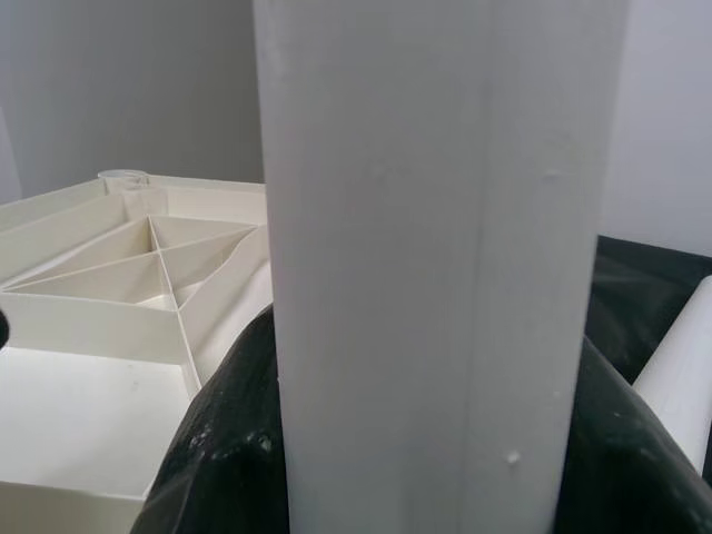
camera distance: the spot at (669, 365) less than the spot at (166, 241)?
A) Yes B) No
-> A) Yes
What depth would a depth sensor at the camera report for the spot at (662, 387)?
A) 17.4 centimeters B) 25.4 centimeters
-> B) 25.4 centimeters
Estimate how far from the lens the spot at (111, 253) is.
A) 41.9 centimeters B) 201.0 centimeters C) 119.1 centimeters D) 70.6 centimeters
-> A) 41.9 centimeters
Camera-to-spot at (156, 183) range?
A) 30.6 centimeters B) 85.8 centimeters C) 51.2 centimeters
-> C) 51.2 centimeters
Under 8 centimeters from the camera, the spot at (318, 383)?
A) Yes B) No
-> A) Yes
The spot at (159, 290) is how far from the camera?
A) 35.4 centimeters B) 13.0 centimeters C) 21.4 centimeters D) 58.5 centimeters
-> A) 35.4 centimeters
